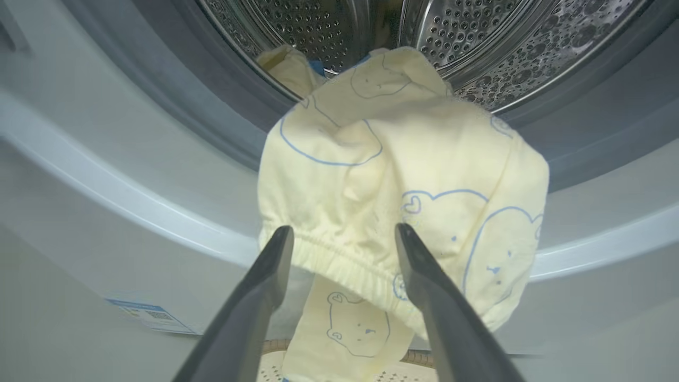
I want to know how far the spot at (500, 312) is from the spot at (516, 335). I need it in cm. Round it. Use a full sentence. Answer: In the real scene, the spot at (500, 312) and the spot at (516, 335) are separated by 22 cm, point to point.
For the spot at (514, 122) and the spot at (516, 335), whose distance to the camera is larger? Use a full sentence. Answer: In this photo, of the spot at (514, 122) and the spot at (516, 335), the more distant one is the spot at (516, 335).
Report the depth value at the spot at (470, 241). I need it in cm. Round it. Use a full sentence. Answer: The distance between the camera and the spot at (470, 241) comes out to 12 cm.
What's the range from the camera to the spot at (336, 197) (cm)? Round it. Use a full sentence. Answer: The spot at (336, 197) has a depth from the camera of 13 cm.
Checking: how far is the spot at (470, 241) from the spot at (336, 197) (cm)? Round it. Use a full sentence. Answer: Between the spot at (470, 241) and the spot at (336, 197), the distance is 7 cm.
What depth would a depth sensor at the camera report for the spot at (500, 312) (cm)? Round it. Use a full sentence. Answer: The spot at (500, 312) sits 14 cm from the camera.
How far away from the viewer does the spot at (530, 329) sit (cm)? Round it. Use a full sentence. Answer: The scene depth at the spot at (530, 329) is 29 cm.
